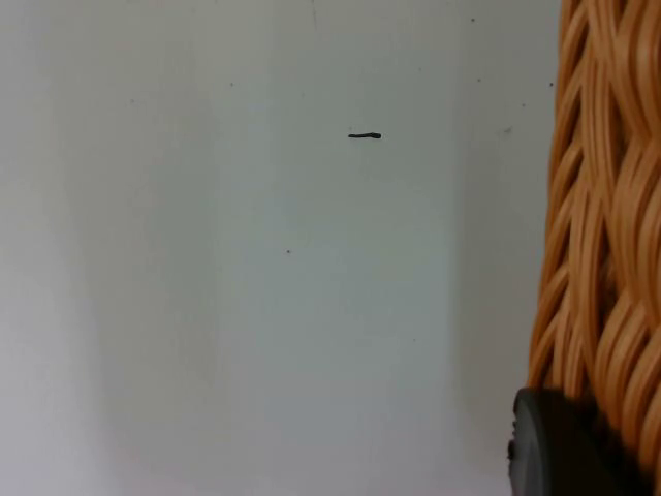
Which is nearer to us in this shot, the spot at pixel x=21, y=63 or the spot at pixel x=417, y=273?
the spot at pixel x=21, y=63
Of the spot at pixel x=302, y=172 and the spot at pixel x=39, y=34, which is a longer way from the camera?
the spot at pixel x=302, y=172
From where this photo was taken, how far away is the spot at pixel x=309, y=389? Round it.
27 cm
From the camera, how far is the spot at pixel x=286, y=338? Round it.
26 cm
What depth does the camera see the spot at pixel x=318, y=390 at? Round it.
27 cm
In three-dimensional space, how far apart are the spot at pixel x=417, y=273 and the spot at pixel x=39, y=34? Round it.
17 cm
